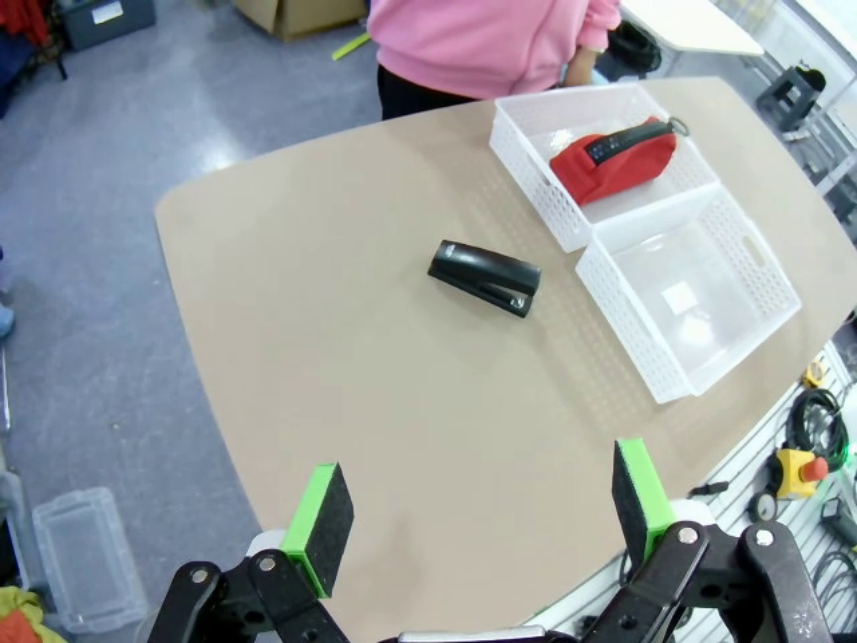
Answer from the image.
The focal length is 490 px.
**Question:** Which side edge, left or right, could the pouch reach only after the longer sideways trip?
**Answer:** left

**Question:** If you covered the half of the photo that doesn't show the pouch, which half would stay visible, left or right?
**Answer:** right

